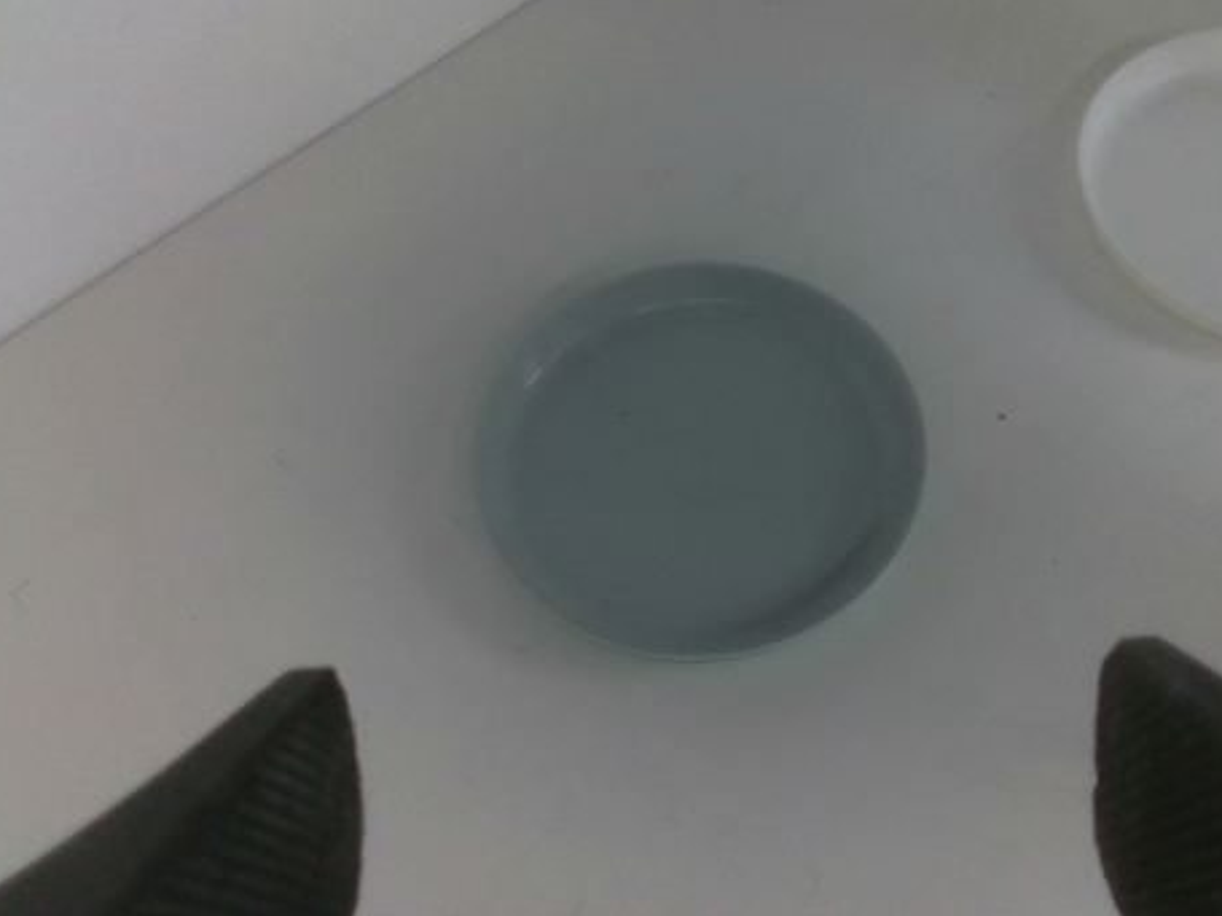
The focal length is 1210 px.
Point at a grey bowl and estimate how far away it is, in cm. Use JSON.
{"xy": [699, 439], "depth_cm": 53.4}
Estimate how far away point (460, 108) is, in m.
0.648
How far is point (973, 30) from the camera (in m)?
0.667
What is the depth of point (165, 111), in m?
0.549
